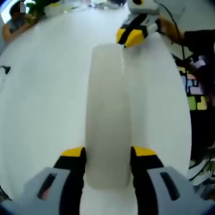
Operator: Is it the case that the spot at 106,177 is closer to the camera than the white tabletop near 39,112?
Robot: yes
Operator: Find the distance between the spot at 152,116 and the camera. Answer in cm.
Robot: 14.5 cm
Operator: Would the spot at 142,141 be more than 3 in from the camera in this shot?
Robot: yes
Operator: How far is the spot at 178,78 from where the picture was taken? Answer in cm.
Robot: 17.0 cm
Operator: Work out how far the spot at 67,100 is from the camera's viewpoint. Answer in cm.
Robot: 15.3 cm
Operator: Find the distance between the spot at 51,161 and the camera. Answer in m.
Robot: 0.120 m
